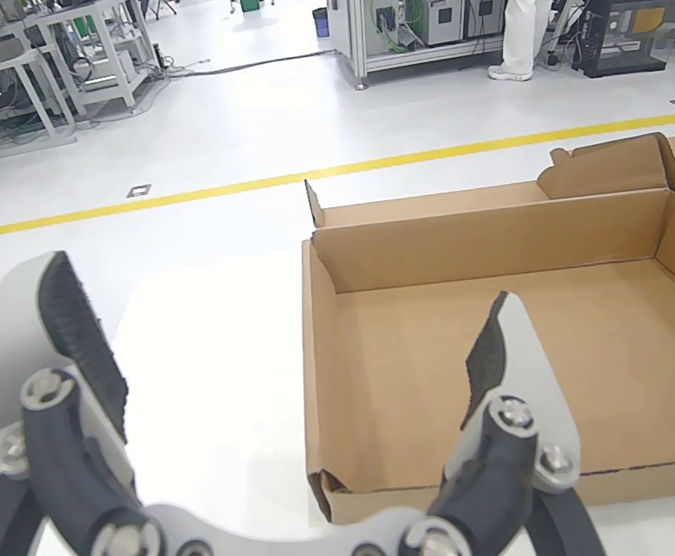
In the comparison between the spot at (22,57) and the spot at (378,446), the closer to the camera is the spot at (378,446).
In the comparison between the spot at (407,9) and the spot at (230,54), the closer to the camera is the spot at (407,9).
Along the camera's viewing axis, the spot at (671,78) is 2.6 metres out.
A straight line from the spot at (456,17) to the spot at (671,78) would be 1.4 metres long.
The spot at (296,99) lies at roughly 3.0 metres from the camera.
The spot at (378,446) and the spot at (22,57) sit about 3.9 metres from each other.
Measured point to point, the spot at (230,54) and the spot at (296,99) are 1.7 metres apart.
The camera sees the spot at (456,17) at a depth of 2.9 metres.
